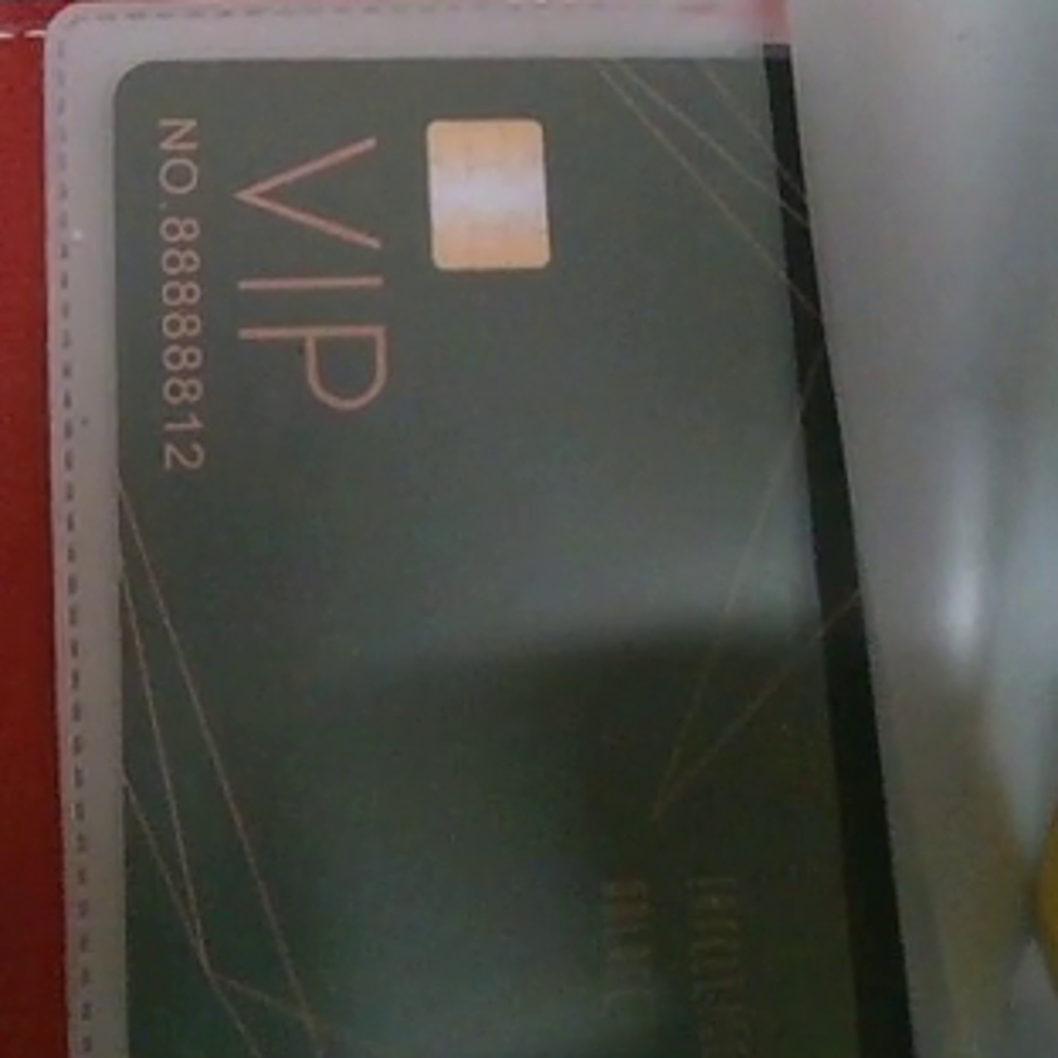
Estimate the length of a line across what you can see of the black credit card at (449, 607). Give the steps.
Physical span ≈ 4.8 cm
Edge pixels: (124, 613), (816, 602)
Span in pixels = √((816 − 124)² + (613 − 602)²) = 692 px
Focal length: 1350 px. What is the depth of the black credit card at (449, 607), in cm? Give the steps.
Depth = focal length × physical span / span in pixels = 1350 × 4.8 / 692 = 9.4 cm
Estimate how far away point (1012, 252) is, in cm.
9.1
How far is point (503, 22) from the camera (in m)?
0.102
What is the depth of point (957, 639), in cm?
9.1
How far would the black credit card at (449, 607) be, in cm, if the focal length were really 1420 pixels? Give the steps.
Depth = focal length × physical span / span in pixels = 1420 × 4.8 / 692 = 9.8 cm
